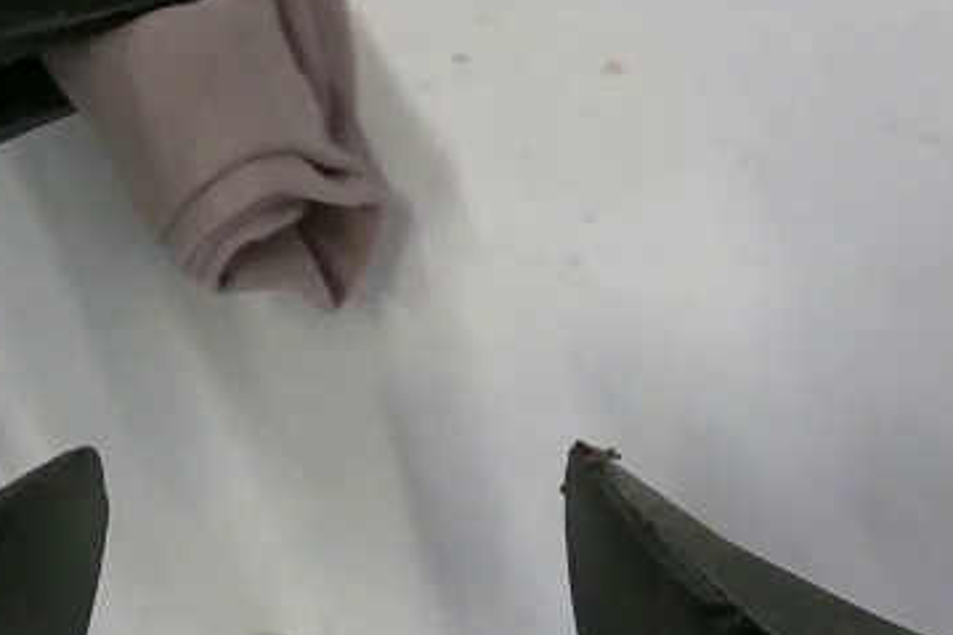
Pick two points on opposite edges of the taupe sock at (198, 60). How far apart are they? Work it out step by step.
Real size ≈ 6.1 cm
Endpoints: (63, 91), (348, 27)
Size in the image = √((348 - 63)² + (91 - 27)²) = 292 px
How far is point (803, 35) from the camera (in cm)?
18.0
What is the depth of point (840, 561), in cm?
21.3
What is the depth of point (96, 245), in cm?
28.1
